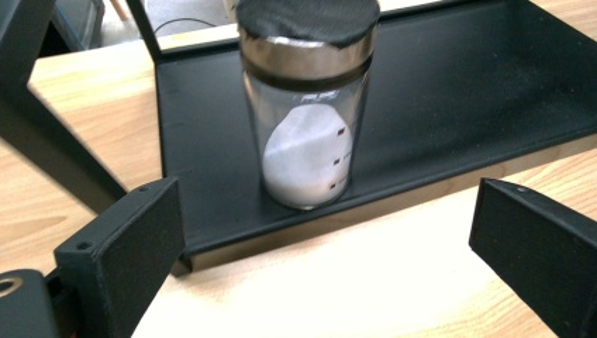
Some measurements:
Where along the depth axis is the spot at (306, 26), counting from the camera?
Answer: About 10.6 centimeters.
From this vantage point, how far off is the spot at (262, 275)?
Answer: About 17.3 centimeters.
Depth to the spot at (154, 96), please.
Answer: About 26.4 centimeters.
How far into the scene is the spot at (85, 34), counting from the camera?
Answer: About 125.7 centimeters.
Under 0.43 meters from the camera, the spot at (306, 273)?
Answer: Yes.
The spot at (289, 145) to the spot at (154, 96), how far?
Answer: About 18.0 centimeters.
